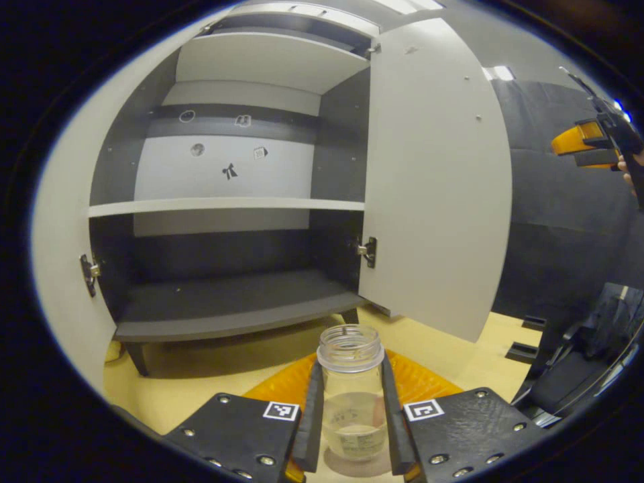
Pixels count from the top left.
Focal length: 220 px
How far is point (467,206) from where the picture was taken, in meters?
Roughly 0.229 meters from the viewpoint.

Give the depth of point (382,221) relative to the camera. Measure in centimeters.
37.2 centimeters, roughly.

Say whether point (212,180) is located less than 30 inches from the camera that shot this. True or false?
true

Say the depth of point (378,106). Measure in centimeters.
35.2 centimeters.

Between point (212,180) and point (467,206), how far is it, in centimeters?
It comes to 56.7 centimeters.

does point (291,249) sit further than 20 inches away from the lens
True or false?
true

